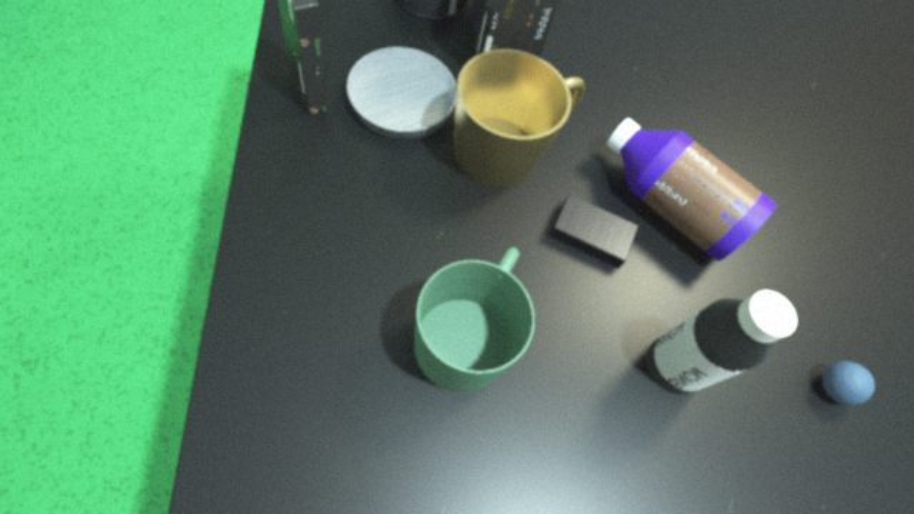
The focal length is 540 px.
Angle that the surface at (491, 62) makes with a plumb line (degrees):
4
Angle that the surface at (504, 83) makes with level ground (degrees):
84
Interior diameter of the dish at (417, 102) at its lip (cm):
9.9
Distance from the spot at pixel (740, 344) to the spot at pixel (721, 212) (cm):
14.1
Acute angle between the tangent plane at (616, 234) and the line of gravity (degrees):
90
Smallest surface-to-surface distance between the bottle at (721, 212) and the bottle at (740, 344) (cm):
7.2
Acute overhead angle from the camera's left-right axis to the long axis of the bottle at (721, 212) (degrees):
44
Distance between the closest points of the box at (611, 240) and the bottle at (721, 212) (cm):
2.4
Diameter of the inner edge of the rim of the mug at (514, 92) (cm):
8.9
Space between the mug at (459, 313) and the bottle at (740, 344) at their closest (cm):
11.3
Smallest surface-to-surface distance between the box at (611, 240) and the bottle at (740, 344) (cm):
6.7
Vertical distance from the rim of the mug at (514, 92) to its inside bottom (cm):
7.5
